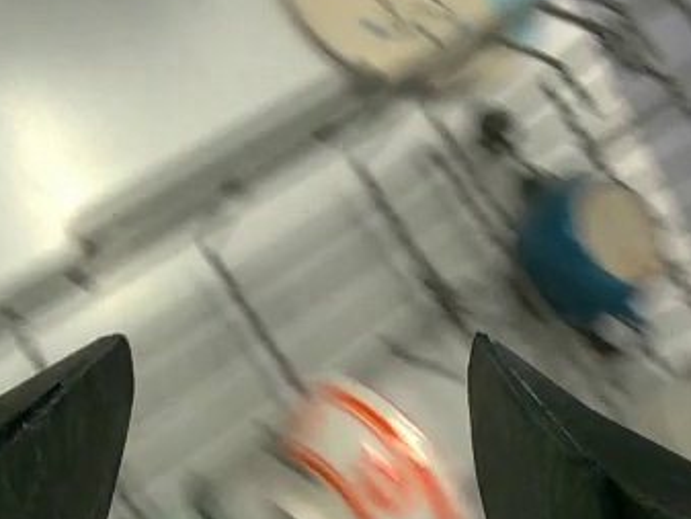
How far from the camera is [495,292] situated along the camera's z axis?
0.544m

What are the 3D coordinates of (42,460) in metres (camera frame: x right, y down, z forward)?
(-0.039, 0.026, 0.103)

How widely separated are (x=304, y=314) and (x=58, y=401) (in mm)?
388

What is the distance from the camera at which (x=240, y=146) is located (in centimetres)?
50.9

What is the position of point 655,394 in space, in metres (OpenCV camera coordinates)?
(0.178, 0.078, 0.467)

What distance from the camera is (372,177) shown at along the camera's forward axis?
0.535m

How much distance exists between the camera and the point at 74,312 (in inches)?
17.81

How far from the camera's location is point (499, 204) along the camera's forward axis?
0.562m

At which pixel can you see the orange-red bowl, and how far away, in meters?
[382,481], 0.359 meters

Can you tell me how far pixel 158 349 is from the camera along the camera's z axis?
46.3 centimetres

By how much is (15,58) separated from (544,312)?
356 millimetres

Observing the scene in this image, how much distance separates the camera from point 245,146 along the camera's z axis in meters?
0.510

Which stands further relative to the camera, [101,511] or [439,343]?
[439,343]

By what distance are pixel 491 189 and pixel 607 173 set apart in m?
0.097

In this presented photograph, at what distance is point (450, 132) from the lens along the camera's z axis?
562 mm

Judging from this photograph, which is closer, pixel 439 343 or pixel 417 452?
pixel 417 452

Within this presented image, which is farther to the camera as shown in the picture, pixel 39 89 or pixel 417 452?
pixel 39 89

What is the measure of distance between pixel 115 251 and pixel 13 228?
2.29 inches
